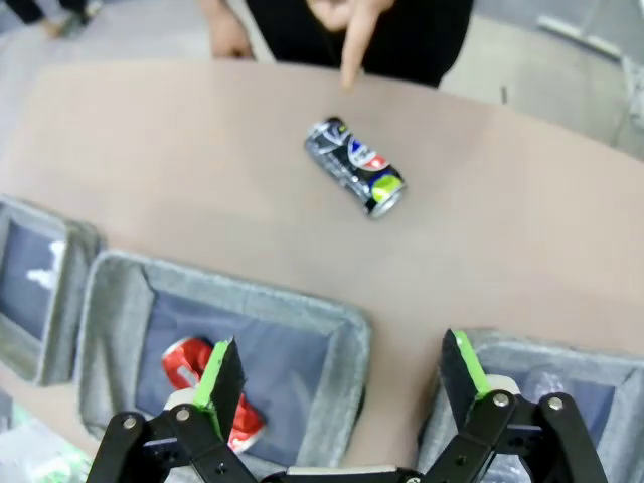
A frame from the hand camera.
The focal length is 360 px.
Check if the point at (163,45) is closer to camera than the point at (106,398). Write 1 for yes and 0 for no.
0
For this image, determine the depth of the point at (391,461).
roughly 13.8 in
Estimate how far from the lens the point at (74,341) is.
roughly 15.6 in
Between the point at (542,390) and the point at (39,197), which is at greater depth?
the point at (39,197)
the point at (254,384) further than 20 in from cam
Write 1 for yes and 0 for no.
0
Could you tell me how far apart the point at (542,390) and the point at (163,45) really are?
roughly 81.2 in
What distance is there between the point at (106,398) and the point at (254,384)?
roughly 7.1 in
